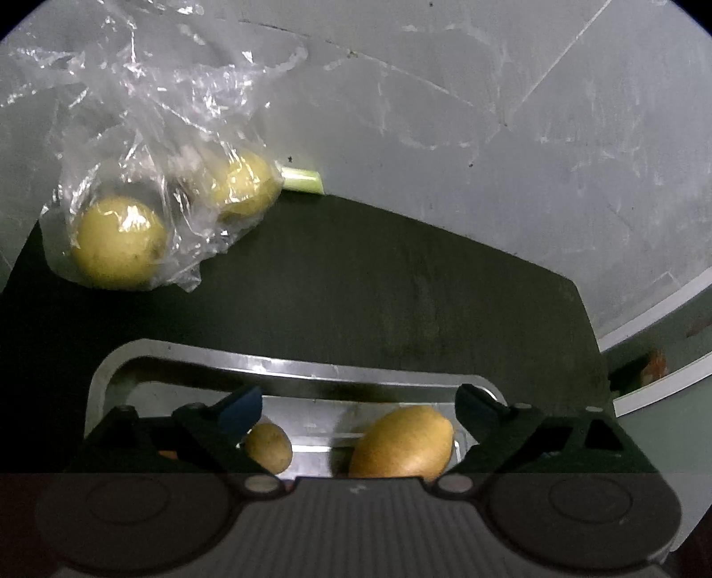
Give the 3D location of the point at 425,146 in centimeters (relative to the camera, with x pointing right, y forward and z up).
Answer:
(5.9, 27.0, 14.6)

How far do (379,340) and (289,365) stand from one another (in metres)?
0.083

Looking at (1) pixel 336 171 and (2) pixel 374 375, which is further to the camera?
(1) pixel 336 171

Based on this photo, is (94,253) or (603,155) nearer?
(94,253)

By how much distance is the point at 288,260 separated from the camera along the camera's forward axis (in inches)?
9.88

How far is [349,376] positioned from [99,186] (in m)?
0.195

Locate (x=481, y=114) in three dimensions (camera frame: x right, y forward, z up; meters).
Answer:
(0.107, 0.239, 0.169)

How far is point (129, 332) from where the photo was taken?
170 mm

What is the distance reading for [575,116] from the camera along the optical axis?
229mm

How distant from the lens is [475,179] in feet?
1.002

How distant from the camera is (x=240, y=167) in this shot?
19.7 centimetres

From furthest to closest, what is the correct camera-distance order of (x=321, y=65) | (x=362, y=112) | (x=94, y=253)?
(x=362, y=112) > (x=321, y=65) > (x=94, y=253)

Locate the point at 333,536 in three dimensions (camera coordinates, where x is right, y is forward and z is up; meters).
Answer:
(-0.004, 0.043, -0.037)

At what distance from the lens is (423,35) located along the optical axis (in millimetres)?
177

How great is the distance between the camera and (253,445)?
160mm

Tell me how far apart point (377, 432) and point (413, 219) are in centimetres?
24.0

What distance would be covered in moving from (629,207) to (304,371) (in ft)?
1.577

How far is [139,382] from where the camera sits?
158mm

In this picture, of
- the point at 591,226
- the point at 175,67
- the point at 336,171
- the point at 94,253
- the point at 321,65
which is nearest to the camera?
the point at 175,67

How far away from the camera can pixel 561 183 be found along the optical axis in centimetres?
30.7

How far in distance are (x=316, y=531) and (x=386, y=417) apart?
0.147 metres

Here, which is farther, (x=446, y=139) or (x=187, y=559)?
(x=446, y=139)

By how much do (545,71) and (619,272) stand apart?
0.465 metres
